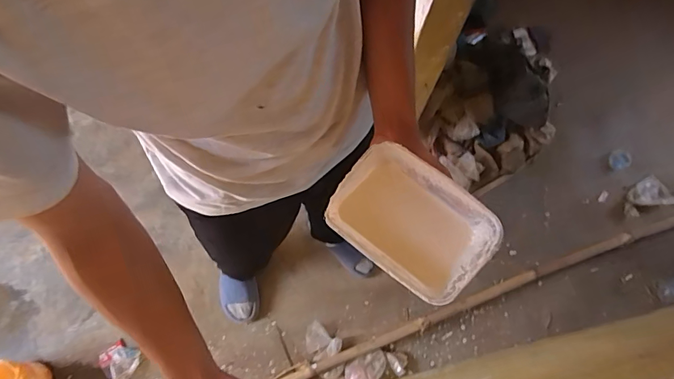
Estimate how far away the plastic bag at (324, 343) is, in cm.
134.6
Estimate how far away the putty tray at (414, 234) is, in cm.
47.1
